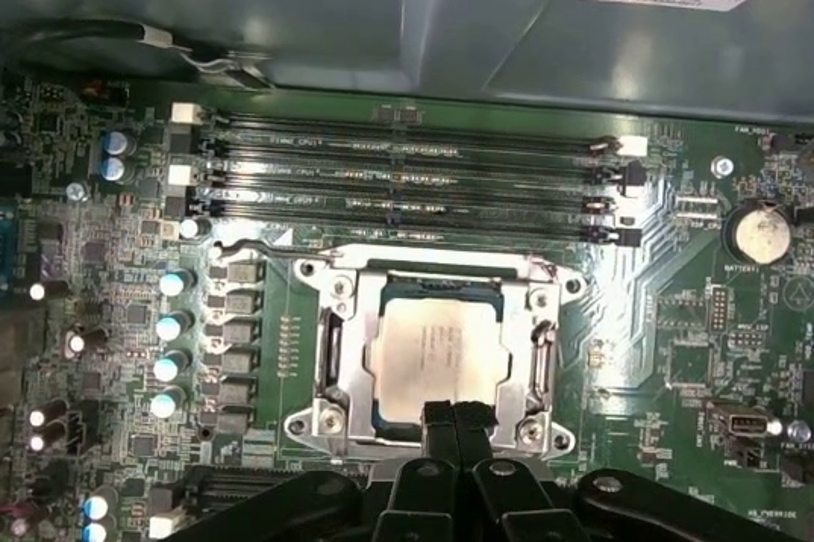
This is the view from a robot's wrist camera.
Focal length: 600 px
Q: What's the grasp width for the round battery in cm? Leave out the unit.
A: 2.4
